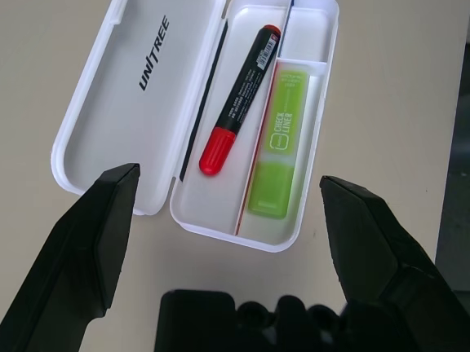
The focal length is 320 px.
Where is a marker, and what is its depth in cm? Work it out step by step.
Position in the image: (239, 94)
Edges: (205, 174), (274, 26)
Span in the image = sqrt((274 - 205)^2 + (174 - 26)^2) = 163 px
True span ≈ 12.6 cm
Distance = focal length * true span / span in the image = 320 * 12.6 / 163 = 24.7 cm
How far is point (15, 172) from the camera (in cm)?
27.0
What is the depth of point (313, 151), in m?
0.219
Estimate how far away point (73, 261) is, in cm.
7.5
